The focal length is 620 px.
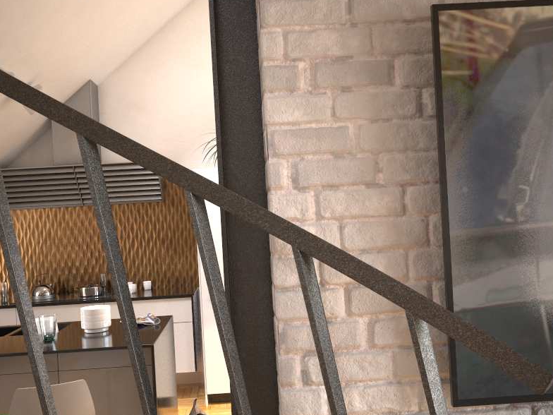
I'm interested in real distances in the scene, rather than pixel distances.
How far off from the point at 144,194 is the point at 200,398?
194cm

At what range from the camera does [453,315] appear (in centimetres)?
116

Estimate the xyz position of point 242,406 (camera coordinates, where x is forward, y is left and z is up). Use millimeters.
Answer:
(1286, 71, -408)

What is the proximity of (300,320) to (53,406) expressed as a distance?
1.78ft

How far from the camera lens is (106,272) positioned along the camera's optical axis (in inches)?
236

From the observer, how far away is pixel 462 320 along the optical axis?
1.15 metres

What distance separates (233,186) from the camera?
152cm

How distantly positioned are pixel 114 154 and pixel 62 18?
1.86 meters

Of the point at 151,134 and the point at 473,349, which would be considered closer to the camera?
the point at 473,349

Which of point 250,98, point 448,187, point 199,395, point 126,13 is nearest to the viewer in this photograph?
point 448,187

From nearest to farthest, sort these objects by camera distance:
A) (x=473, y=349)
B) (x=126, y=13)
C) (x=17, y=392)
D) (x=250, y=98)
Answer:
(x=473, y=349) < (x=250, y=98) < (x=17, y=392) < (x=126, y=13)

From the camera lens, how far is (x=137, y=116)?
603 centimetres

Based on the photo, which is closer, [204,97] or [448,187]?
[448,187]

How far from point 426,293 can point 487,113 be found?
406mm

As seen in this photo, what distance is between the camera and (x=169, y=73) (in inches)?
238

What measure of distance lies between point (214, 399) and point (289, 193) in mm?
4337

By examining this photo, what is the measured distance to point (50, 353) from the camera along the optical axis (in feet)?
10.9

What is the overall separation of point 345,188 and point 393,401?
48cm

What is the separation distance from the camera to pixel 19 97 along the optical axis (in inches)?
49.5

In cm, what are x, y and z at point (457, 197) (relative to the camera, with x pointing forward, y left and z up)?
(131, -38, 2)

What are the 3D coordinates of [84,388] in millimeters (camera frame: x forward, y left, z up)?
(2897, 897, -843)

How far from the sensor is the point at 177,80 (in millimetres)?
6061

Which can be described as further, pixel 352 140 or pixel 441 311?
pixel 352 140
